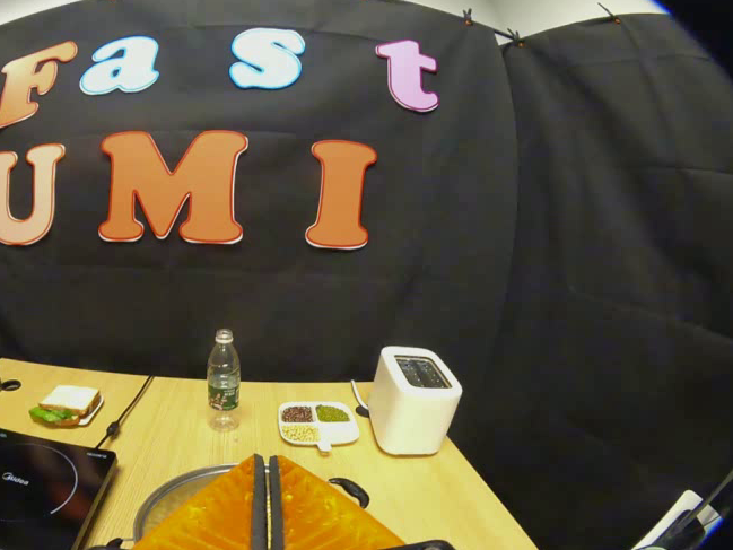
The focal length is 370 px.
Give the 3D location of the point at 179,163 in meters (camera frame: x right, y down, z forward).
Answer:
(-0.406, -0.301, 0.711)

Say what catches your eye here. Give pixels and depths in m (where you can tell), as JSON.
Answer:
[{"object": "water bottle", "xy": [223, 377]}, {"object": "wooden table", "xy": [441, 502], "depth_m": 0.454}, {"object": "black induction cooktop", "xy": [11, 496], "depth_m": 0.198}, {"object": "dark handle", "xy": [354, 491]}, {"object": "white toaster", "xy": [417, 398], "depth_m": 0.539}, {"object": "metal pot", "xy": [169, 494], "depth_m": 0.334}]

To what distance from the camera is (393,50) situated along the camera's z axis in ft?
2.657

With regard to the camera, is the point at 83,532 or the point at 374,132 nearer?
the point at 83,532

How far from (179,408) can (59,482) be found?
0.346m

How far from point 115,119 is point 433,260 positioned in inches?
34.90

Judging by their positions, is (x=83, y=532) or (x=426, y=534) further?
(x=426, y=534)

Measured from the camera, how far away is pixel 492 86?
2.970 ft

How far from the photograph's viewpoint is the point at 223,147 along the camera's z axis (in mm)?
733

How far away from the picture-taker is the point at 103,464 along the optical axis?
0.340 meters

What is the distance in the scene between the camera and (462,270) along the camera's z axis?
955 millimetres

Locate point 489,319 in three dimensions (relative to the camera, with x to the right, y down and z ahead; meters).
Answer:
(0.363, 0.134, 1.006)

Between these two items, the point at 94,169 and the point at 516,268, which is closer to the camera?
the point at 94,169

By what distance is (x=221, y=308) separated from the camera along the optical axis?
79.6 cm

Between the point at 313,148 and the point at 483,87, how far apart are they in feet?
1.895

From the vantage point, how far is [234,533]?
74mm

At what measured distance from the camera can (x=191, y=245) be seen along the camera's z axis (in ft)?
2.468

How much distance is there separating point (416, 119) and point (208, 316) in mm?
768
